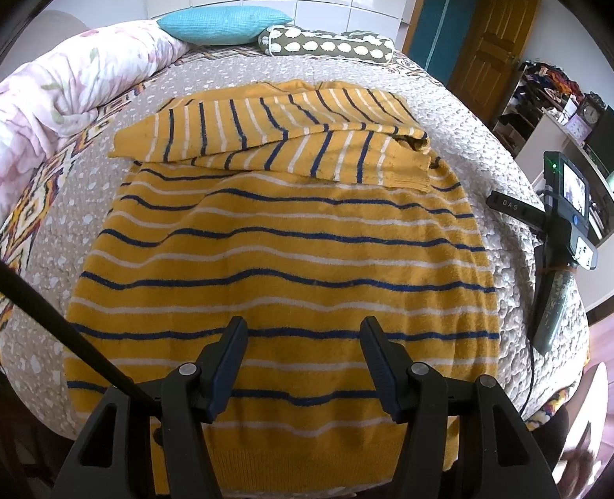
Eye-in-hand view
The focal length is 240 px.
Depth estimate for the spot at <239, 252>, please.
167 millimeters
What's the camera's distance to the bed @ <479, 128>?
421 millimeters
Distance, the bed @ <479, 128> to the yellow striped sweater @ <283, 246>?
583 millimeters
